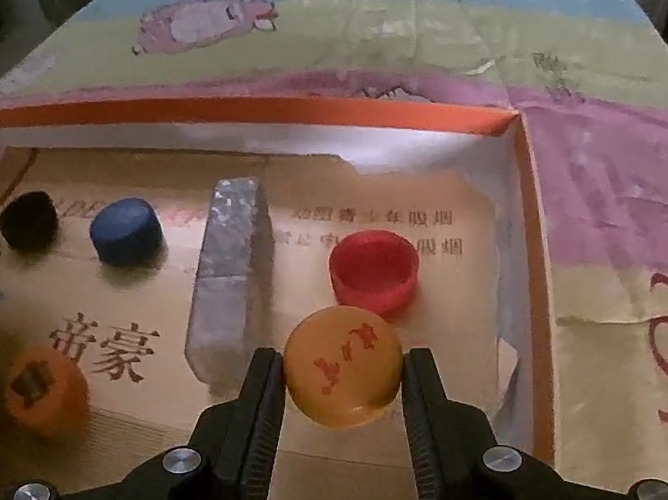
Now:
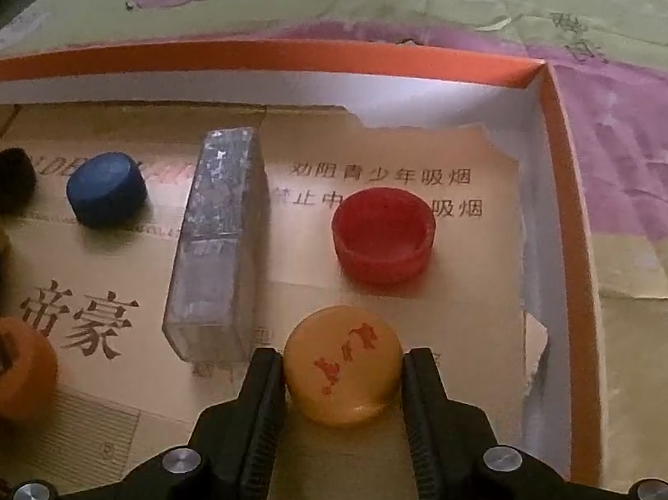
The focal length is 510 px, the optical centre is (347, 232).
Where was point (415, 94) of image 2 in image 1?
[402, 143]
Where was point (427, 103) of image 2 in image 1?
[413, 151]
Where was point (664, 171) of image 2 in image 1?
[632, 204]
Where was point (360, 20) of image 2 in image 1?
[353, 67]
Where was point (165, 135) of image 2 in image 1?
[176, 181]
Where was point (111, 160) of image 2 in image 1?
[129, 205]
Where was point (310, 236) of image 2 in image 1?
[310, 272]
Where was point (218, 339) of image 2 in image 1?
[233, 362]
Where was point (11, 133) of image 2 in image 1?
[30, 175]
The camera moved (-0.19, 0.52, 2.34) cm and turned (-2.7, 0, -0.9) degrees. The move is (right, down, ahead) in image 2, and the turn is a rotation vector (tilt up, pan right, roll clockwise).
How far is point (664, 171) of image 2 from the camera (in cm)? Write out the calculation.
Match in image 1: (632, 204)
Lens distortion: too large to triangulate
Depth by eye ~ 18.2 cm
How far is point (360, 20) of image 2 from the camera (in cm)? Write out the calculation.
Match in image 1: (353, 67)
Lens distortion: too large to triangulate
Depth by eye ~ 26.2 cm
